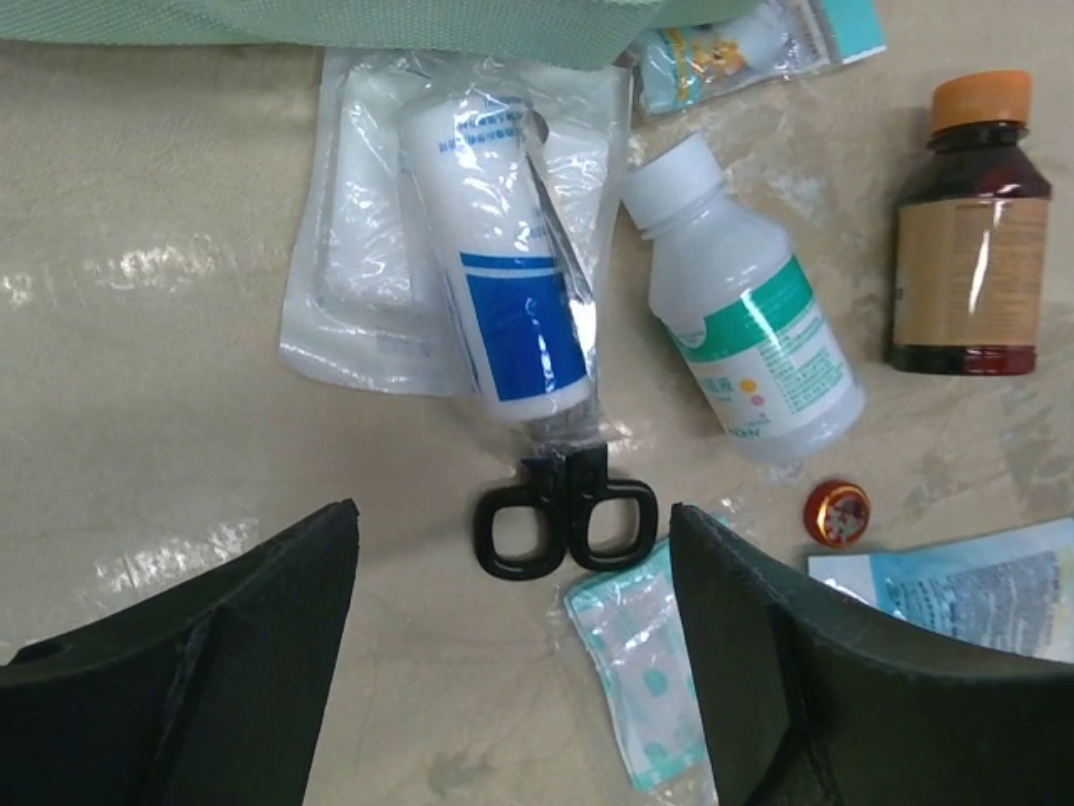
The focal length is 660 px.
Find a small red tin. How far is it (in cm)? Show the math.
Position in the image: (836, 509)
Opposite edges: (825, 546), (847, 483)
Span in pixels = sqrt((847 - 825)^2 + (546 - 483)^2) = 67 px
Actual span ≈ 2.5 cm
Depth = focal length * actual span / span in pixels = 660 * 2.5 / 67 = 24.6 cm
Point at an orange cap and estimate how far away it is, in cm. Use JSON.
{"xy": [980, 99], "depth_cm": 21.3}
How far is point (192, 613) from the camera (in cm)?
8.4
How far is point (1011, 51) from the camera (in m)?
0.251
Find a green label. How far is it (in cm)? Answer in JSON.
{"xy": [747, 328], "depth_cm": 18.6}
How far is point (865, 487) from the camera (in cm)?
25.9
